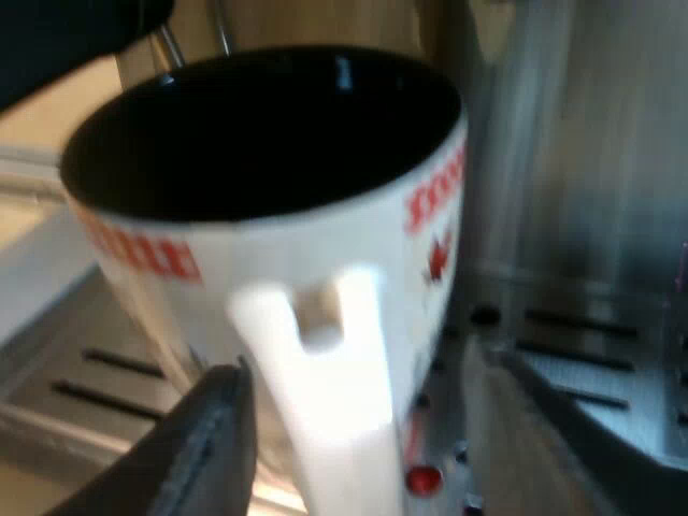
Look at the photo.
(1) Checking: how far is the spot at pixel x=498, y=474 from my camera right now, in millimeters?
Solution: About 101 mm.
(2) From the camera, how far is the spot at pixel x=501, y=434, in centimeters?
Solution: That's 10.1 cm.
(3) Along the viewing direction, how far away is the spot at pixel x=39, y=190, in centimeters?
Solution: That's 47.1 cm.
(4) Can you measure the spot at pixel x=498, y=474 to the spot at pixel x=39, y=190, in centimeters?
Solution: Around 45.2 cm, point to point.
